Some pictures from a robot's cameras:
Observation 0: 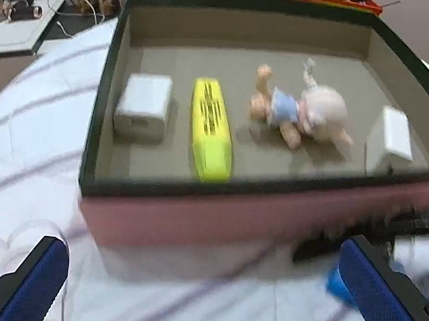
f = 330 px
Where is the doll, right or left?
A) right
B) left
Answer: A
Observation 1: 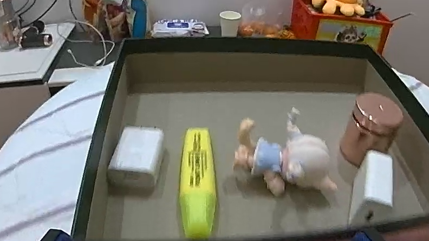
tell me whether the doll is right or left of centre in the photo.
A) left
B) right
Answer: B
